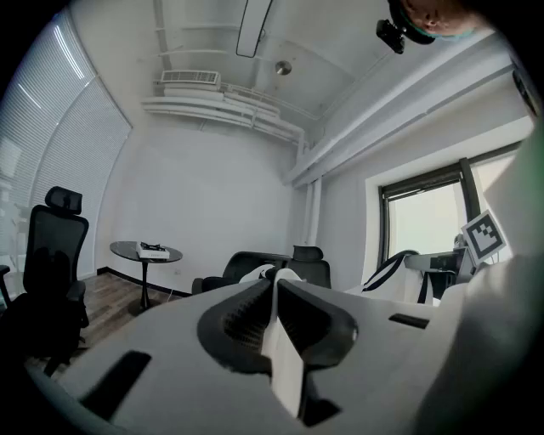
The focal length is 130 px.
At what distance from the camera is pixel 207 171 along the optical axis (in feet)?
6.015

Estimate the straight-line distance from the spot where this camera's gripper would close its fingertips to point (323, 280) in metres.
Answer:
1.306

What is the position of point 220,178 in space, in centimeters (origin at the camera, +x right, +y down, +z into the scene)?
(-78.9, -59.1, 187.9)

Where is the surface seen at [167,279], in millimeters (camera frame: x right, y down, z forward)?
(-1493, 905, 1448)

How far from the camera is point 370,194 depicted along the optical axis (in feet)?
3.825

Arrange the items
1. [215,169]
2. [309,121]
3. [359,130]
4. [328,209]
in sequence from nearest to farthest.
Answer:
[359,130], [328,209], [215,169], [309,121]

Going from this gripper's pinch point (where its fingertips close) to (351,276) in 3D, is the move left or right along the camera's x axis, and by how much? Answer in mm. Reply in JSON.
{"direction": "right", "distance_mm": 802}

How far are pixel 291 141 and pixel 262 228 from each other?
1.580 m

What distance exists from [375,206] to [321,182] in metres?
0.807

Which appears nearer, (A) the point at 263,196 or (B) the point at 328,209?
(B) the point at 328,209

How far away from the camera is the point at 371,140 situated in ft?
2.791

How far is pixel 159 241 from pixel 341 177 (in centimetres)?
271.7

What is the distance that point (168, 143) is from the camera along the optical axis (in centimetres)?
167.3

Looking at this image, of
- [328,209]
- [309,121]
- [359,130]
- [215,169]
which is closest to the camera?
[359,130]

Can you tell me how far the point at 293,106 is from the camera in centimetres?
170.0

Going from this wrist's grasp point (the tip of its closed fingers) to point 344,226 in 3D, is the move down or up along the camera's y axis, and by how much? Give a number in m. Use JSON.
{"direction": "down", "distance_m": 0.060}

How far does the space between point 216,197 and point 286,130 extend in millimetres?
1602

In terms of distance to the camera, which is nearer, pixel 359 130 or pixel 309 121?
pixel 359 130

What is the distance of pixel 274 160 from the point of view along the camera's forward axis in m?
2.198

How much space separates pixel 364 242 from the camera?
3.509 feet

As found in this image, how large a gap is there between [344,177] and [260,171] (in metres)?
1.307

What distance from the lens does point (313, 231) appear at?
1.635 m

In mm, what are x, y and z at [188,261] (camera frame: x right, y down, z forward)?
(-1180, 637, 1588)

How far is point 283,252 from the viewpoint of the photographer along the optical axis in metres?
2.023

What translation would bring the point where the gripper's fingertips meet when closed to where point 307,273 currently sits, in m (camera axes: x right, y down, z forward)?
(0.340, 0.494, 1.046)

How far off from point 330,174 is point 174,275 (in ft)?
8.787

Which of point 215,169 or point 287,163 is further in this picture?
point 287,163
